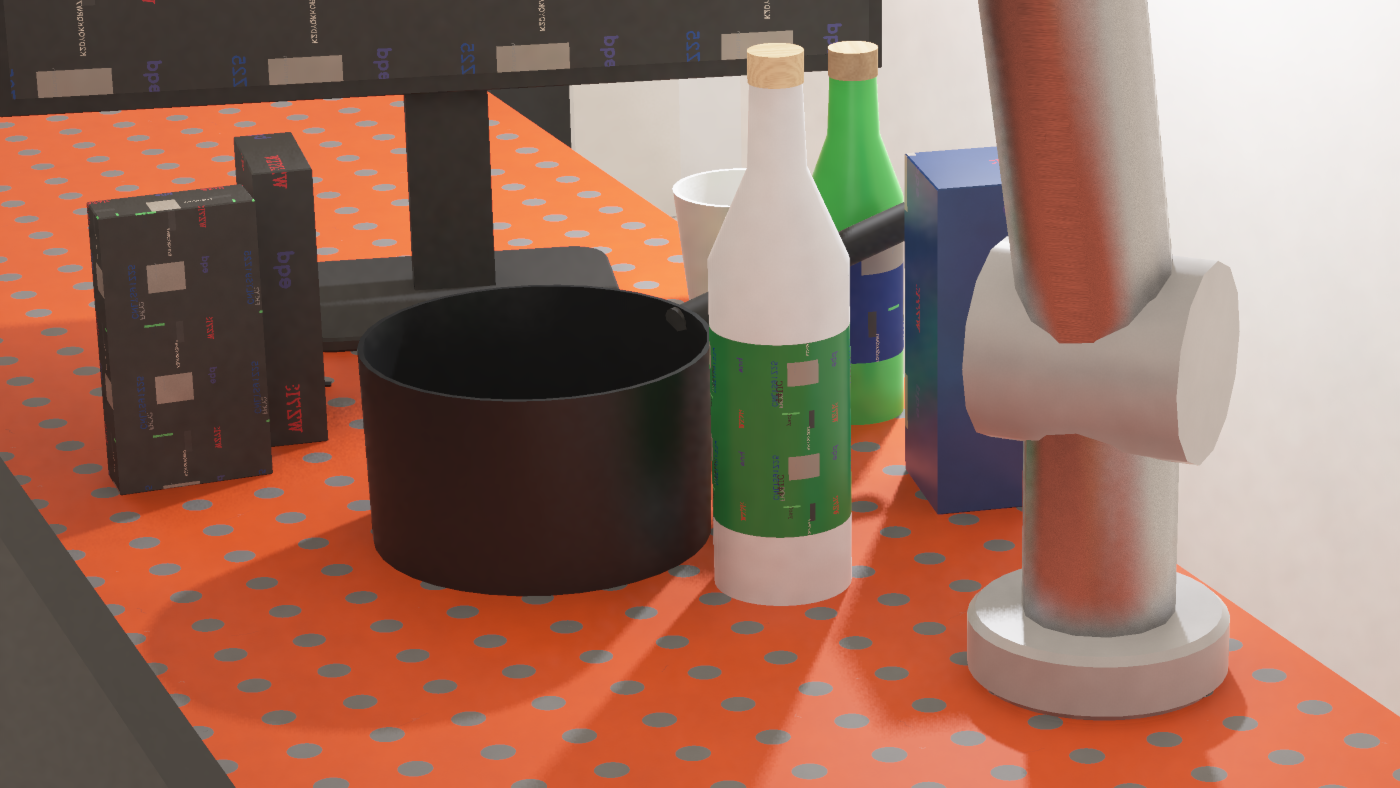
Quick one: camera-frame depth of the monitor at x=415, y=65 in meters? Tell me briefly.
It's roughly 2.44 m from the lens.
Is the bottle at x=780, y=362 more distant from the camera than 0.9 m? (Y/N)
Y
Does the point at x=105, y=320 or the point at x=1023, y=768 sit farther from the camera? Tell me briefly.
It would be the point at x=105, y=320.
